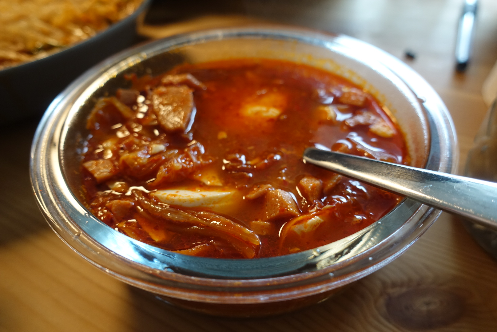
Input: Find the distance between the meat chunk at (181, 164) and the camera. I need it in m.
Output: approximately 0.200 m
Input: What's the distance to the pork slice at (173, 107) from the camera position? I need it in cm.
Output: approximately 23.0 cm
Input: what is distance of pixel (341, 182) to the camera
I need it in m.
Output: approximately 0.192 m
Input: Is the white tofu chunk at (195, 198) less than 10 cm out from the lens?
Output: no
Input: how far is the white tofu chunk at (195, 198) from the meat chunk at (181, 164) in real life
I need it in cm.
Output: approximately 2.0 cm
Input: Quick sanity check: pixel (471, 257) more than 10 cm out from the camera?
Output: yes
